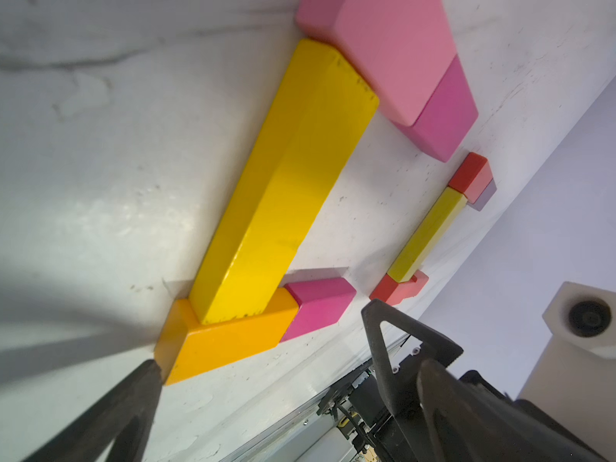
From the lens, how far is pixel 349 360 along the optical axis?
384mm

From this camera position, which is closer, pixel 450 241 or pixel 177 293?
pixel 177 293

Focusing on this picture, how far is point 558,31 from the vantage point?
0.647ft

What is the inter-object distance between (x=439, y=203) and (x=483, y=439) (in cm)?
19.1

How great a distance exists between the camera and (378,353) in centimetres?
18.8

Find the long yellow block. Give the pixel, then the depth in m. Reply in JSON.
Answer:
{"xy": [280, 179], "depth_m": 0.076}

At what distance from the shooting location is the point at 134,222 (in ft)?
0.227

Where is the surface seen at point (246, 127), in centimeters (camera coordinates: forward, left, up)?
(7.6, 1.8, 2.9)

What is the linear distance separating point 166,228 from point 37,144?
0.112 feet

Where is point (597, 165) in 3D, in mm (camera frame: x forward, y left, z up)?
(545, -567, 121)

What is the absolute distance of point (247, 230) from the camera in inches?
3.11

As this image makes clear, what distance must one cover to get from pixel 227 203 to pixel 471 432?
0.093 m

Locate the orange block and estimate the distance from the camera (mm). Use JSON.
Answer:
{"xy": [233, 340], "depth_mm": 107}

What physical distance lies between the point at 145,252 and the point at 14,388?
54 mm

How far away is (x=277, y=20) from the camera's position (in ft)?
0.213

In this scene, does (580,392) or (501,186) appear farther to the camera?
(501,186)

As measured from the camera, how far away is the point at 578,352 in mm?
156

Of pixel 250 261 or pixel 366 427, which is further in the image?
pixel 366 427

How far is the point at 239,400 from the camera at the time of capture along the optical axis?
0.194m
